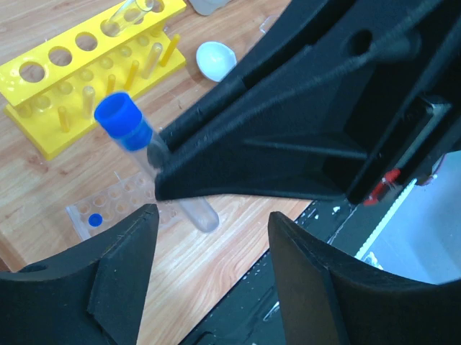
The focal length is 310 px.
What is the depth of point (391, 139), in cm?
11.1
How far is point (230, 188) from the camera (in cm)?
12.4
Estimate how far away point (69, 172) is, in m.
0.38
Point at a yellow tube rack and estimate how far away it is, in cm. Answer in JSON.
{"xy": [53, 126], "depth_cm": 36.9}
